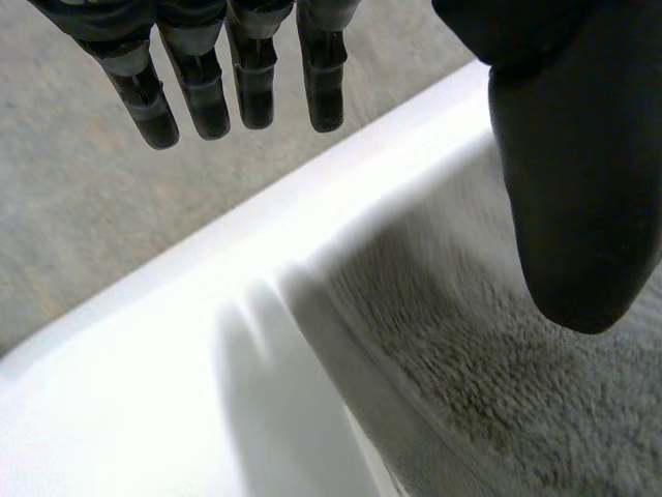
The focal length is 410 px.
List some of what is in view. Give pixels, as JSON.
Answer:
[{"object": "cloth", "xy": [497, 393]}]

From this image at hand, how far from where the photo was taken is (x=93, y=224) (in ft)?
1.61

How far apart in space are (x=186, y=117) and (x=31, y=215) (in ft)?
0.69

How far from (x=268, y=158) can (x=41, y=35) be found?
0.897 feet

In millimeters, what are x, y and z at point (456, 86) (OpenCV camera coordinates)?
(171, -228, 556)

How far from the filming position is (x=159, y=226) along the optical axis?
51.9 cm

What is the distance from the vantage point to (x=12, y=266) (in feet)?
1.54

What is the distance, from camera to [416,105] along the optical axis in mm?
566

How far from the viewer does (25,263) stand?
47.3 centimetres

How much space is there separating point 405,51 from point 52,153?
0.48 m

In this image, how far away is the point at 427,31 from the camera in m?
0.59

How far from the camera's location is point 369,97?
1.914ft

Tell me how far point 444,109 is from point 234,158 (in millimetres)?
273

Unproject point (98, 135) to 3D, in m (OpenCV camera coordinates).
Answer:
(-0.271, -0.136, 0.468)

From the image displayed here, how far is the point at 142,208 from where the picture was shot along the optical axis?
0.51 meters
